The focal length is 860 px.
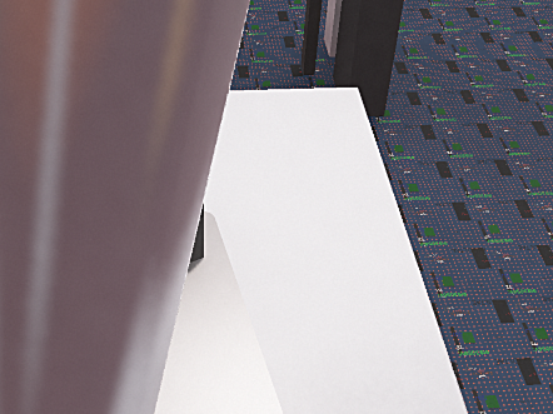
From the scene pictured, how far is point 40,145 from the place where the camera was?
23.0cm

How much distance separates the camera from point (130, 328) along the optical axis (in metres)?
0.283

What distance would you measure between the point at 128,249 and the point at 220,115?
0.049 meters

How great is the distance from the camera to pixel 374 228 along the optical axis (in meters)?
0.841

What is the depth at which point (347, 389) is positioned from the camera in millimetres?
700

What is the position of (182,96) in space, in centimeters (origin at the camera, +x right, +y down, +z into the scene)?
(-2.6, -3.0, 23.1)

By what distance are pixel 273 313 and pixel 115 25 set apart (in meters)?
0.564

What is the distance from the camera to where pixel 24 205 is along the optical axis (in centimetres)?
24.4

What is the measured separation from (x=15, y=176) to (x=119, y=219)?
32 millimetres

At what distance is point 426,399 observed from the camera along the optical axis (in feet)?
2.289

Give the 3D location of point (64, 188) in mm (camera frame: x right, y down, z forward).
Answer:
(-59, -5, 237)

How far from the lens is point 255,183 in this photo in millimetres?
880

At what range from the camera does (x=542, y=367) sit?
1.903 m

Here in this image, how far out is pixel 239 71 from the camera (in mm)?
2686

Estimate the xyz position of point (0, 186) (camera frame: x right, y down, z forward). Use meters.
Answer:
(-0.079, -0.006, 0.243)
